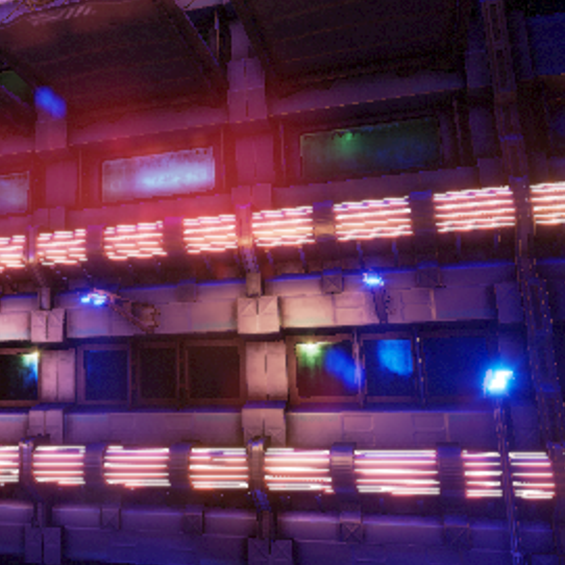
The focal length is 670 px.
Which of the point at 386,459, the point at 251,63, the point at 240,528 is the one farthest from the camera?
the point at 251,63

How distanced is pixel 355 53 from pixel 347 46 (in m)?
0.32

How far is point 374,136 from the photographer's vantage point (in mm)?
15055

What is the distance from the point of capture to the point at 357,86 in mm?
14508

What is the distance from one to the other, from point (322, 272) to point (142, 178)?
5.11 m

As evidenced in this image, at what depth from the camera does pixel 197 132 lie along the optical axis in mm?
15287

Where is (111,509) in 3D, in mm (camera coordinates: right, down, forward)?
(-3722, 4795, 14334)

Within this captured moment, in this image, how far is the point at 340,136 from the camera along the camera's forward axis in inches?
598

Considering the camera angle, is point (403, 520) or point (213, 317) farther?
point (213, 317)

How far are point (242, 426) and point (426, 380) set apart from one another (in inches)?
149

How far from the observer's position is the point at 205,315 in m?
14.5

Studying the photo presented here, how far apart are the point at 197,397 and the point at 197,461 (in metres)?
1.99

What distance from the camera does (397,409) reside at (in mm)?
13789

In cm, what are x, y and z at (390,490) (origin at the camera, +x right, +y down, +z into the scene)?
(182, 368, 1289)

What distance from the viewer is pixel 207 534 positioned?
46.0ft

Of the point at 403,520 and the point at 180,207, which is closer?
the point at 403,520

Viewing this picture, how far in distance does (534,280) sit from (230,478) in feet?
22.2

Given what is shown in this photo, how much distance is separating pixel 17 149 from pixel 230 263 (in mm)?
6383

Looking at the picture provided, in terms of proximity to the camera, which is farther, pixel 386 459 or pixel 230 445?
pixel 230 445

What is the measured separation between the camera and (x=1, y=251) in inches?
578

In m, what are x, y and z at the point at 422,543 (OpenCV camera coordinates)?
(2.41, 4.69, 13.33)

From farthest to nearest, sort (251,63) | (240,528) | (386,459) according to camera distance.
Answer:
(251,63) > (240,528) > (386,459)

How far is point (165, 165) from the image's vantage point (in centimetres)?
1586
